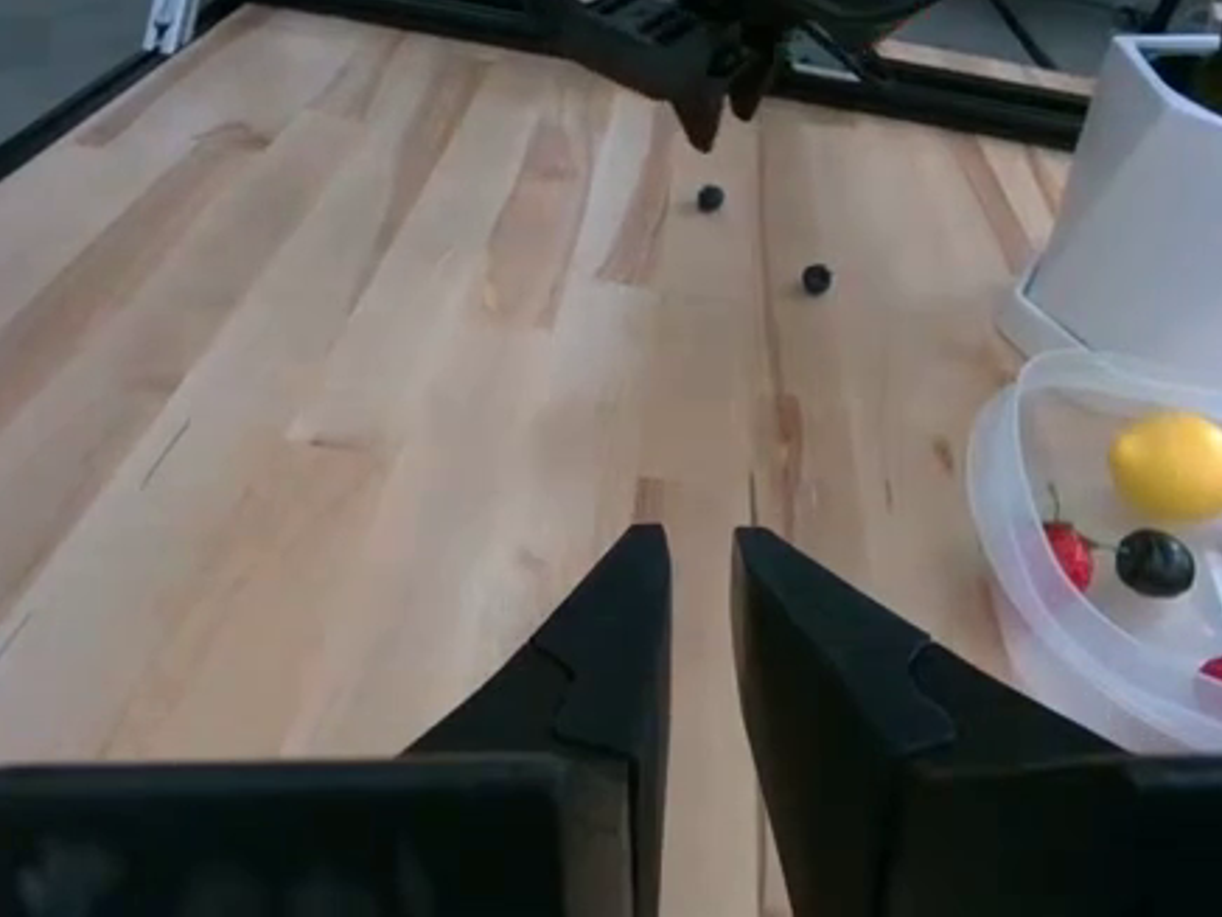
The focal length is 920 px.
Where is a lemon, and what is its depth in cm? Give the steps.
Pixel: (1178, 455)
Endpoints: (1179, 413), (1179, 520)
Span in pixels = 520 − 413 = 107 px
Physical span ≈ 4.3 cm
Distance = focal length × physical span / span in pixels = 920 × 4.3 / 107 = 37.0 cm
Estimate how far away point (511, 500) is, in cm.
32.9
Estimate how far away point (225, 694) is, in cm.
25.7
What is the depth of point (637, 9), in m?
0.357
